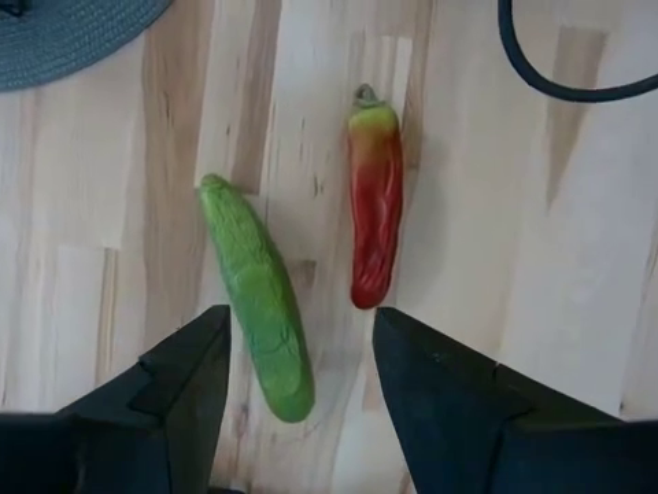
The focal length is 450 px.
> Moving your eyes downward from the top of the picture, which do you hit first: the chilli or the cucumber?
The chilli.
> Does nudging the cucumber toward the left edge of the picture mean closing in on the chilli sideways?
No.
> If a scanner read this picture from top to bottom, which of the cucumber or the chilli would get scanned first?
The chilli.
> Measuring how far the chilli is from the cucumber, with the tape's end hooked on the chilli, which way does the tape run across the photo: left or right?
Left.
